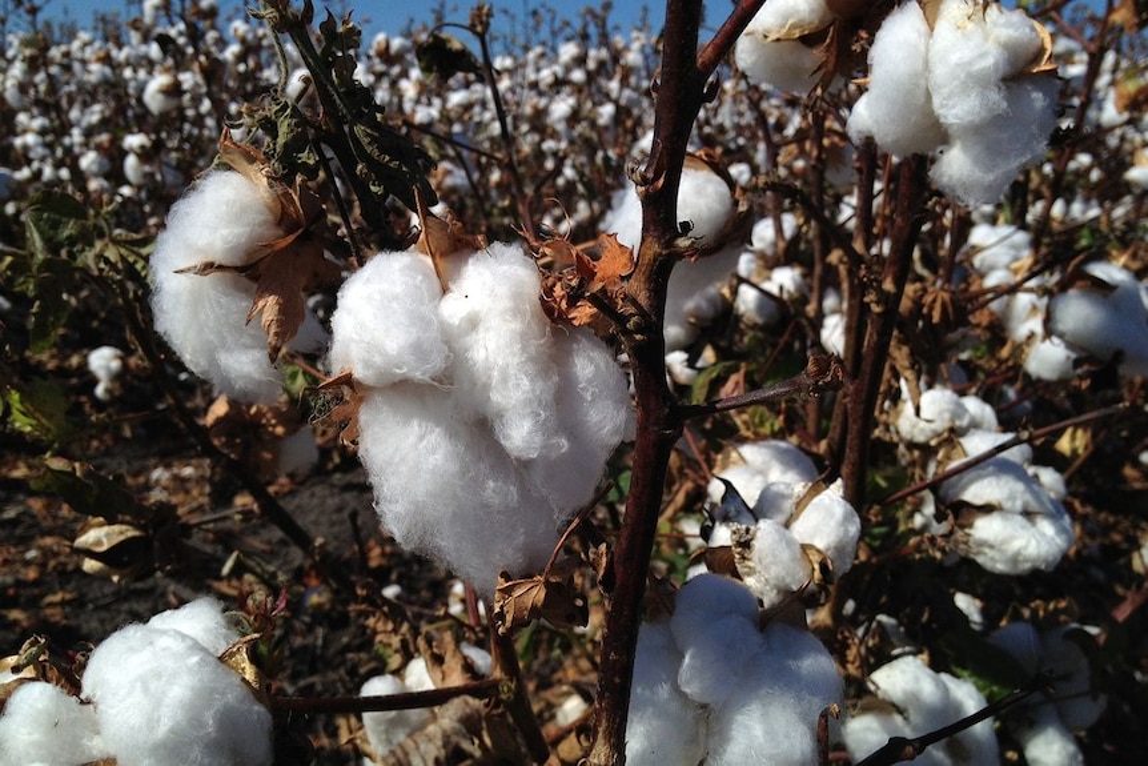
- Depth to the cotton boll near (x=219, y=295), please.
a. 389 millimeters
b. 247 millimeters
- a
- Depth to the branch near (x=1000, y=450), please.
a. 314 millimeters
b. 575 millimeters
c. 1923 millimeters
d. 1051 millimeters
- b
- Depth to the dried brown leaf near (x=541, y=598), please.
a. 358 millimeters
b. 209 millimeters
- a
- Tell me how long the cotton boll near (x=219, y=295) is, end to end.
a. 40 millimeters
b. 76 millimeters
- b
